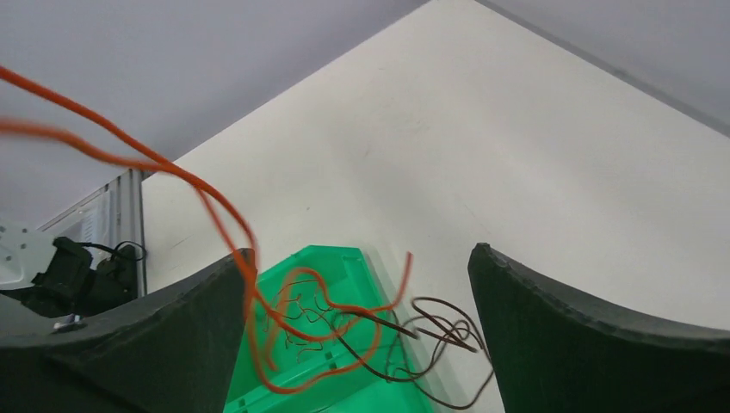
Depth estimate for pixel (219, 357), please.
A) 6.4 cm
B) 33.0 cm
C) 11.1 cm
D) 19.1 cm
C
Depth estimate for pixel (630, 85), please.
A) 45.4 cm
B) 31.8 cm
A
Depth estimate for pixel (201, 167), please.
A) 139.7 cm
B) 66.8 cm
B
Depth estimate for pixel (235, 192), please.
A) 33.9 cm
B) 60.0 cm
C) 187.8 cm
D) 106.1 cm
B
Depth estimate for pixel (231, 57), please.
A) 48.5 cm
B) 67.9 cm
B
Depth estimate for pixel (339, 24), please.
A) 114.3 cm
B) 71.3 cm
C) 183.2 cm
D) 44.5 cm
B
